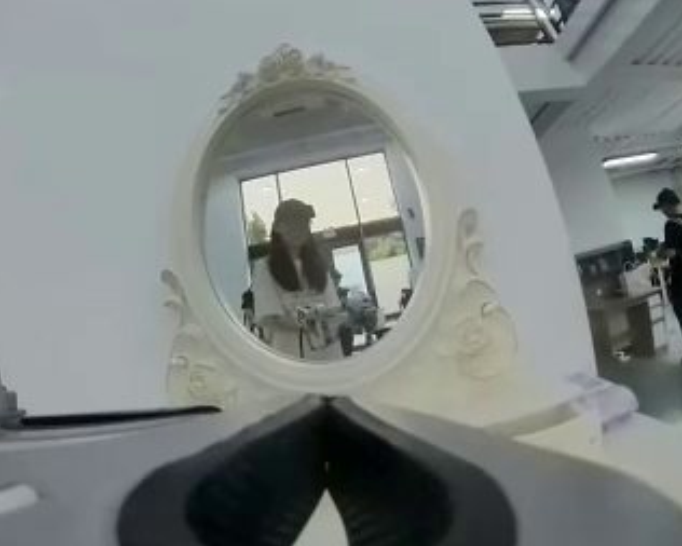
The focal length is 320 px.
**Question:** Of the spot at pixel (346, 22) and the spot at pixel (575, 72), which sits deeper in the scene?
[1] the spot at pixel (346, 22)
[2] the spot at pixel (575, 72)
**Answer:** 2

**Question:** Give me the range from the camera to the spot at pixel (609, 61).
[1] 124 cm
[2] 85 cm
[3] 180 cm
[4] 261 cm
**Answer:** 3

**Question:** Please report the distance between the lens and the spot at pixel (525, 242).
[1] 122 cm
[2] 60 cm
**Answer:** 2

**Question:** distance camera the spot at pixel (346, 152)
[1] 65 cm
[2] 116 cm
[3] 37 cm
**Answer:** 1

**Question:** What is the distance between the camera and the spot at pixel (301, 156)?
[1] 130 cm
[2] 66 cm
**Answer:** 2

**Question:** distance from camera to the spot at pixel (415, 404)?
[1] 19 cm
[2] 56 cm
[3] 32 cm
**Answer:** 2

